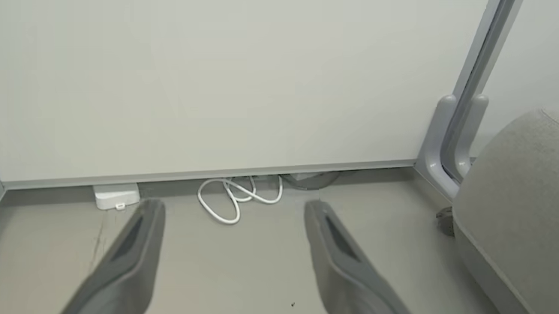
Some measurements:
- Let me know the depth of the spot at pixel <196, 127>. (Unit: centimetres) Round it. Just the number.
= 71
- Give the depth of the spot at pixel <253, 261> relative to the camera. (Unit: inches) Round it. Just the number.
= 27
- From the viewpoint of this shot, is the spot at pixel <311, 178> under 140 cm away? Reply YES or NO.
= YES
